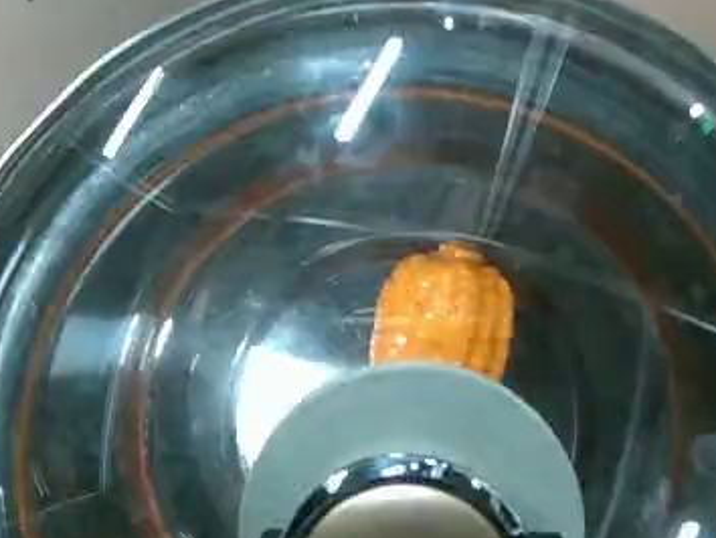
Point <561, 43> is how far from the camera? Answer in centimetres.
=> Approx. 18.2 centimetres.
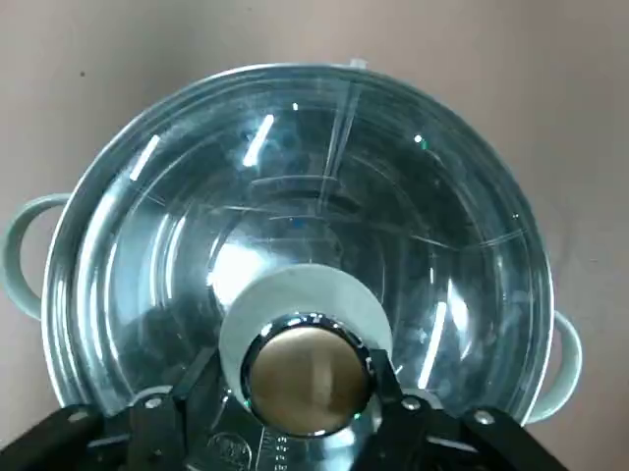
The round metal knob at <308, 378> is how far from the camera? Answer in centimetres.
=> Approx. 13.0 centimetres.
